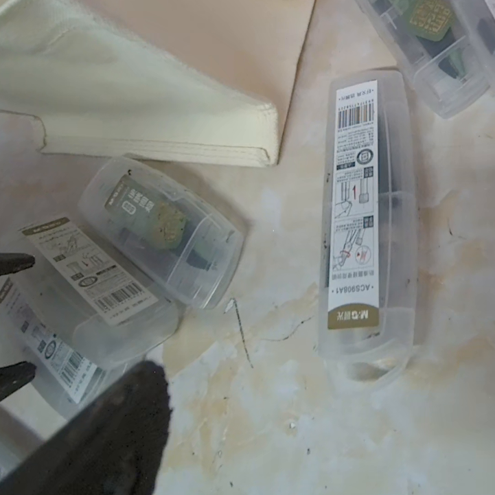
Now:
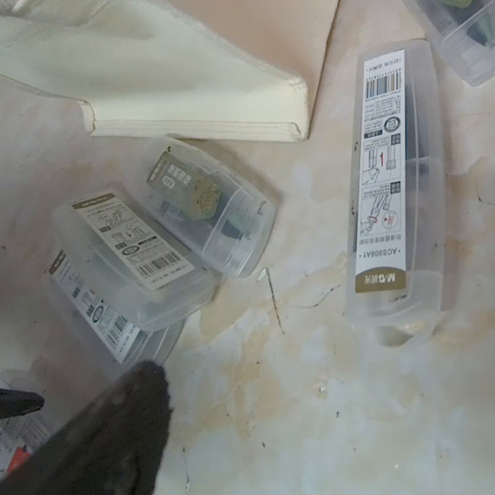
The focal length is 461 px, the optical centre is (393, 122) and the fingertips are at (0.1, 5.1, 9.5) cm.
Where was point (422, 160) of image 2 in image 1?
[395, 194]
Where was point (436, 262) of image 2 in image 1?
[408, 298]
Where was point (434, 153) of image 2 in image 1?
[406, 187]
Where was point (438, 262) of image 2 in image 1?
[410, 297]
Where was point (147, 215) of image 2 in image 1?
[106, 242]
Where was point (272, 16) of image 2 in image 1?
[241, 39]
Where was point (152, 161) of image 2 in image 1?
[110, 184]
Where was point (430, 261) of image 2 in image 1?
[403, 296]
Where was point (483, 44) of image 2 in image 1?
[454, 78]
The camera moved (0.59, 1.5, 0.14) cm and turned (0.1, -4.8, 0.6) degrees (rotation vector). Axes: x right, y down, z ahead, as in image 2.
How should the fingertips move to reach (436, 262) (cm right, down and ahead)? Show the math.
In image 1: (408, 298)
Lens distortion: small, but non-square pixels can throw off triangulation
Depth by eye ≈ 19.2 cm
Right of the camera ≈ 1.8 cm
Down from the camera ≈ 5.4 cm
Offset = (right, down, depth) - fingertips = (1.8, 5.4, 19.2) - (0.1, 5.1, 9.5) = (1.7, 0.3, 9.7) cm
Between the fingers? no
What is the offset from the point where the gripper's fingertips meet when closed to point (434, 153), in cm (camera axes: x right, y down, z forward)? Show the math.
In image 1: (406, 187)
Lens distortion: small, but non-square pixels can throw off triangulation
Depth by eye ≈ 21.3 cm
Right of the camera = (x - centre x) · depth / focal length = (434 - 393) · 21.3 / 461 = 1.9 cm
Down from the camera = (y - centre y) · depth / focal length = (153 - 122) · 21.3 / 461 = 1.4 cm
Offset = (right, down, depth) - fingertips = (1.9, 1.4, 21.3) - (0.1, 5.1, 9.5) = (1.8, -3.7, 11.8) cm
Between the fingers? no
